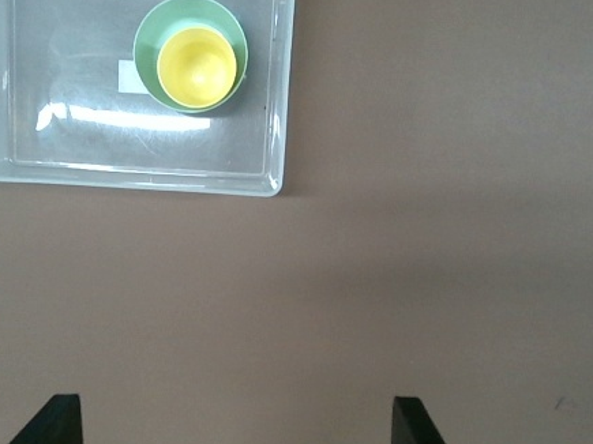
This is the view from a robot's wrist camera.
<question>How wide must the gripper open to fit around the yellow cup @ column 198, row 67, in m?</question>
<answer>The span of the yellow cup @ column 198, row 67 from edge to edge is 0.084 m.</answer>
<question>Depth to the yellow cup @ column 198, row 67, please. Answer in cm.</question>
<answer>The yellow cup @ column 198, row 67 sits 56.5 cm from the camera.</answer>
